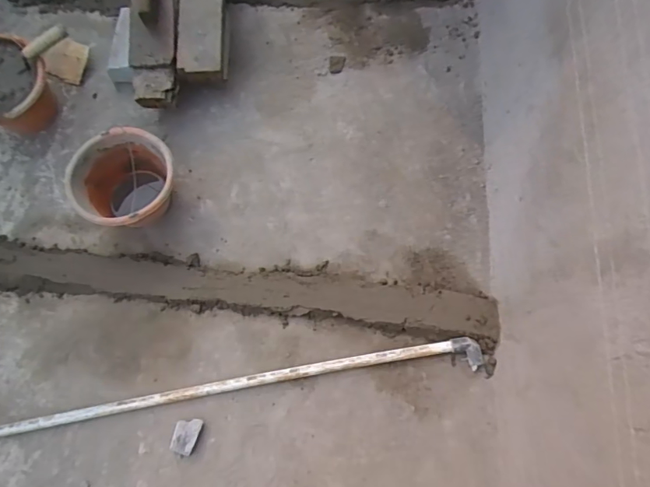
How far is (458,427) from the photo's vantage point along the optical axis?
47.37 inches

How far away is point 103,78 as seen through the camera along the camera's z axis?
1440 mm

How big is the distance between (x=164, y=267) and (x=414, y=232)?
0.672m

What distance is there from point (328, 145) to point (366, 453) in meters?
0.820

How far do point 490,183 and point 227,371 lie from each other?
2.791 feet

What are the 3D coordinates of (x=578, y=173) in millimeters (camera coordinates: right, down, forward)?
(453, -126, 903)

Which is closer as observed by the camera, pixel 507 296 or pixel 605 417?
pixel 605 417

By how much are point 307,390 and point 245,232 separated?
44.6cm

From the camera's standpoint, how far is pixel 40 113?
138.3cm

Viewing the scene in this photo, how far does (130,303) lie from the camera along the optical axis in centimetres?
127.8

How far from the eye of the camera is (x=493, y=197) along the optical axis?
1295mm

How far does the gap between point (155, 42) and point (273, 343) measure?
2.788ft

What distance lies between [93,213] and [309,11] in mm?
881

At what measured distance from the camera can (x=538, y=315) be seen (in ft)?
3.374

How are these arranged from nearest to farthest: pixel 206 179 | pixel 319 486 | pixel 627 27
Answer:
1. pixel 627 27
2. pixel 319 486
3. pixel 206 179

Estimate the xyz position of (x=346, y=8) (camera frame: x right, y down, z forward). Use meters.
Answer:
(0.065, -0.718, 1.503)

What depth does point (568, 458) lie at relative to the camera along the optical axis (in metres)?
0.882

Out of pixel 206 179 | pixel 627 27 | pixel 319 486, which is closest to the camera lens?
pixel 627 27

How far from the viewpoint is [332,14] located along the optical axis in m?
1.497

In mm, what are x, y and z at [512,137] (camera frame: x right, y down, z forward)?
(448, -255, 1200)

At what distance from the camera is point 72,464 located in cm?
114.1

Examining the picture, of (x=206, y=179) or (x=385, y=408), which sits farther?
(x=206, y=179)

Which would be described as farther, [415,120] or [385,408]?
[415,120]
